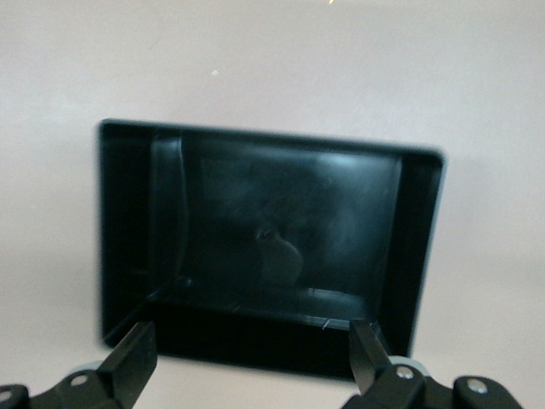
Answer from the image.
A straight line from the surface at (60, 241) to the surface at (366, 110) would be 17.3 in long.
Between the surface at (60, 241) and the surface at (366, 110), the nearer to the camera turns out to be the surface at (366, 110).
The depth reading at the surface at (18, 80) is 16.5 in.
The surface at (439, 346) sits 16.7 in from the camera.
